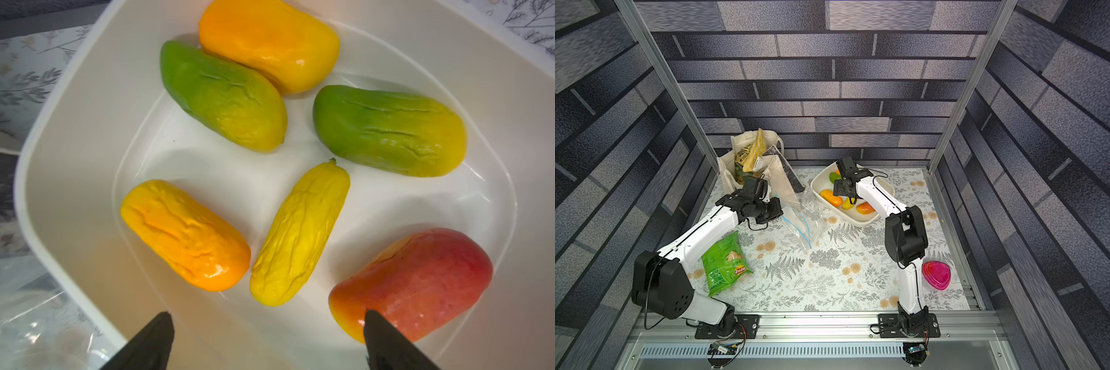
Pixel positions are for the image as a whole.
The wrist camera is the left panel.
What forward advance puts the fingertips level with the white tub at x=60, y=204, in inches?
3.4
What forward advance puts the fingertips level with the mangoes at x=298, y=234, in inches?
3.0
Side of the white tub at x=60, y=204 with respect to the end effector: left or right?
left
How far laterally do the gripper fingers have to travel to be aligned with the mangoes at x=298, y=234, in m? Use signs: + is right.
0.024
